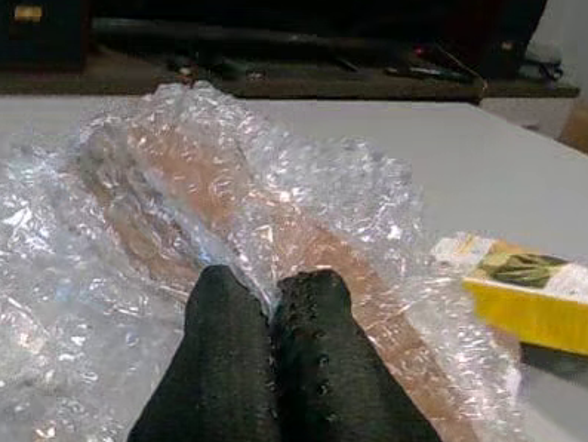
What depth would a depth sensor at the camera report for pixel (89, 338)? Round it.
Answer: About 11 cm.
What depth would a depth sensor at the camera report for pixel (107, 319)? Round it.
Answer: 11 cm from the camera.
Is the separation between pixel (11, 365) and the camera under 4.5 cm? Return a boolean.
Answer: False
Which has the lower depth value, pixel (68, 331) or pixel (331, 414)?
Answer: Pixel (331, 414) is nearer the lens.
How far is pixel (101, 162) from where the picture was taken? Round it.
Answer: It's about 13 cm away.
